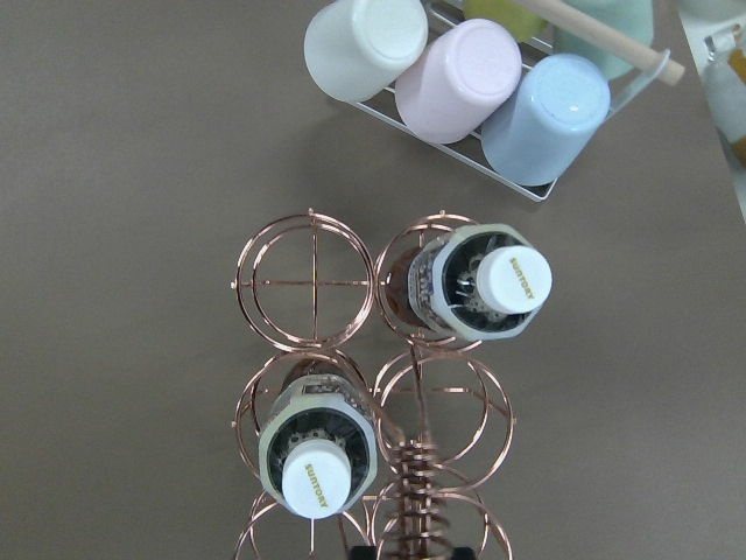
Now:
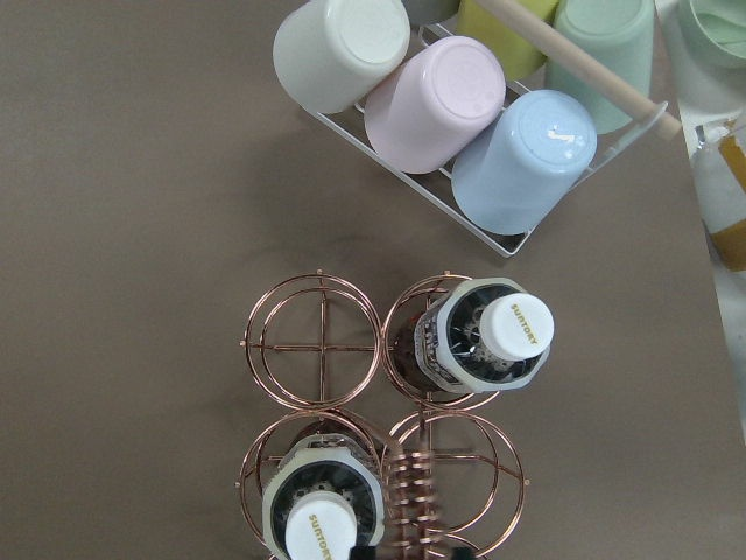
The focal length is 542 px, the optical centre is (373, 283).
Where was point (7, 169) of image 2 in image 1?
[74, 236]
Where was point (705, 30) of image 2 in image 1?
out of view
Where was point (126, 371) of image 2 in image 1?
[235, 365]
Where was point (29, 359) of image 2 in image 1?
[156, 382]
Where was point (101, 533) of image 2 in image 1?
[266, 495]
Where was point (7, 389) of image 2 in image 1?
[148, 410]
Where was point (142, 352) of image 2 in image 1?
[242, 345]
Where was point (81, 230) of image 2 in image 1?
[153, 264]
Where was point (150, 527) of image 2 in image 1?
hidden
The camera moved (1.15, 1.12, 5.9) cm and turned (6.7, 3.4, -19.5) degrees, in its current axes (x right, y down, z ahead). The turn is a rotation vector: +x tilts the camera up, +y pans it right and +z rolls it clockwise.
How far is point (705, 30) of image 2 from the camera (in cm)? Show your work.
Match in image 1: out of view, so can't triangulate
Depth ≈ 53.0 cm
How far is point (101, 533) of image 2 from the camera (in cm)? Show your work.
Match in image 1: (266, 495)
Lens distortion: small
Without the rotation = (266, 495) rotated by (-6.7, -3.4, 19.5) degrees = (146, 517)
Disparity in x = 146 - 101 = 45 px
Pixels from centre = 146 - 373 = -227 px
Depth = (focal length * move right - pixels from centre * move ahead) / disparity = (542 * 1.15 - (-227) * 5.9) / 45 = (623.3 - (-1339.3)) / 45 = 1962.6 / 45 = 43.6 cm
